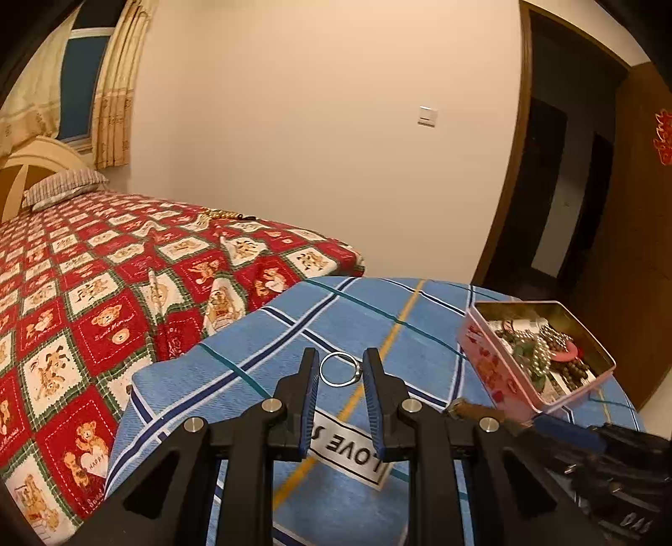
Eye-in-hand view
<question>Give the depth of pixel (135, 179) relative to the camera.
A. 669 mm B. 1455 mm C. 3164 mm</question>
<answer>B</answer>
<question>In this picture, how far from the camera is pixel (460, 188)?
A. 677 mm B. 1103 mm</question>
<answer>B</answer>
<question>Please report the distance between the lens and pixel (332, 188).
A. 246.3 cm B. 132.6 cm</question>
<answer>B</answer>
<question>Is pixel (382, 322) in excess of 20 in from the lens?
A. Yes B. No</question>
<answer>B</answer>
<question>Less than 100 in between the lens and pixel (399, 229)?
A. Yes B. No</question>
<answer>A</answer>
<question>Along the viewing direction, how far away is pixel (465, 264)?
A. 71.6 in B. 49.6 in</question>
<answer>B</answer>
